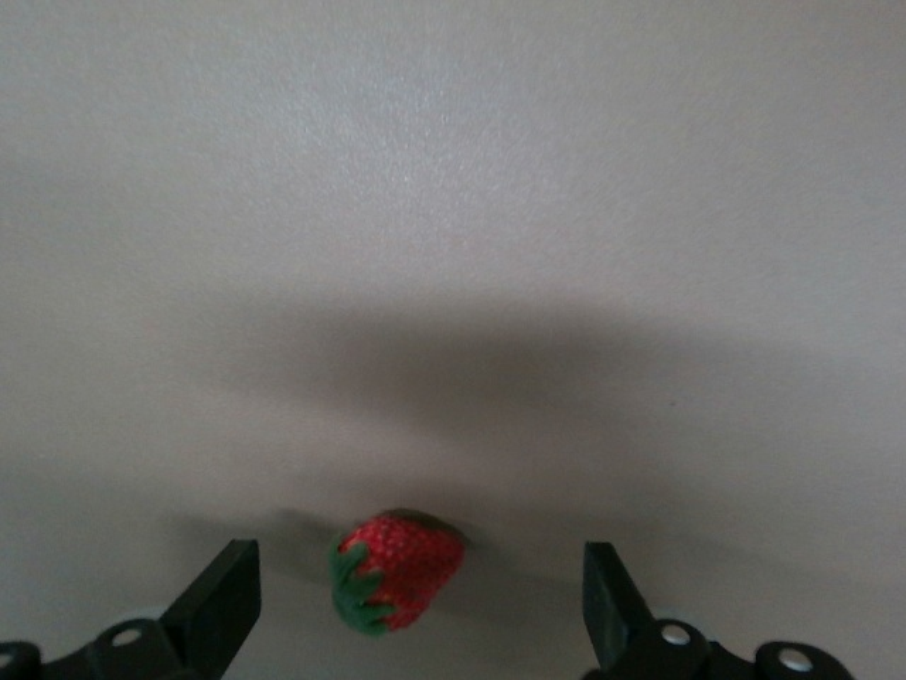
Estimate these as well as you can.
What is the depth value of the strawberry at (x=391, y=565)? 150 millimetres
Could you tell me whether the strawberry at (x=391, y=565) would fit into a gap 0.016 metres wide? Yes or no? No
